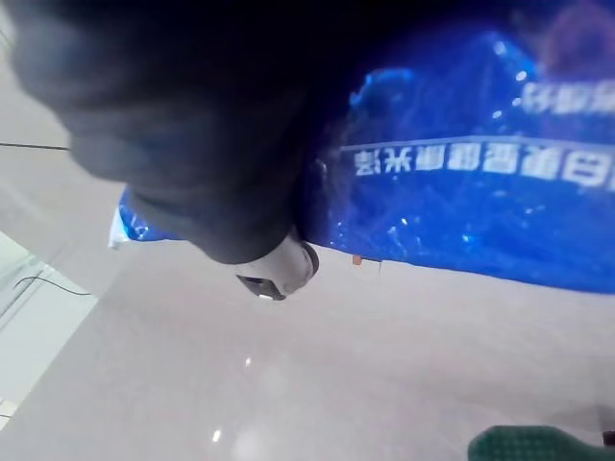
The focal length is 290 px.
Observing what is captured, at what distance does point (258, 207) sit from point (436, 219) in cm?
4.1

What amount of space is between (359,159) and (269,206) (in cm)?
2.4

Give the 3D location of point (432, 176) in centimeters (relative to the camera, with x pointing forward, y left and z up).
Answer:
(5.9, -2.7, 1.3)

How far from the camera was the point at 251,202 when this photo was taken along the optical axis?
6.8cm

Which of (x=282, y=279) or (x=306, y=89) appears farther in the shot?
(x=282, y=279)

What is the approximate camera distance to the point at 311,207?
8.4cm

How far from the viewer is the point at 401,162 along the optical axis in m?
0.062

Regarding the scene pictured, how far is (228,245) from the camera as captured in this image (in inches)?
3.19

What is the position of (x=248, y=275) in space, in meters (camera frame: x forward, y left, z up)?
(0.102, 0.018, -0.012)

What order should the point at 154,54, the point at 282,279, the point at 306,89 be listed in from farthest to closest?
the point at 282,279 > the point at 306,89 > the point at 154,54

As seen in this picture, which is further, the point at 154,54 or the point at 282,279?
the point at 282,279

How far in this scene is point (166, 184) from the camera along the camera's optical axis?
0.204ft

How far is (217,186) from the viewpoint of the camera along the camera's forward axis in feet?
0.204

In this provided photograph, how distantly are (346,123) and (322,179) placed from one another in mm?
15

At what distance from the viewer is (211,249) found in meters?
0.086

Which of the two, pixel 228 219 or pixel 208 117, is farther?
pixel 228 219

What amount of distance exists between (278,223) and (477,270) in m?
0.050

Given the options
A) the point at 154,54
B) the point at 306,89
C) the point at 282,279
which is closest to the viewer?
the point at 154,54

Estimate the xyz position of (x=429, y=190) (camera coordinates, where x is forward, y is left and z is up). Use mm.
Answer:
(61, -27, 11)

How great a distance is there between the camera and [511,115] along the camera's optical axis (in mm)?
64

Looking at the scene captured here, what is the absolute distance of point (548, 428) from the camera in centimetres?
6.9

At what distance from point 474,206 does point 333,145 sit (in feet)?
0.110
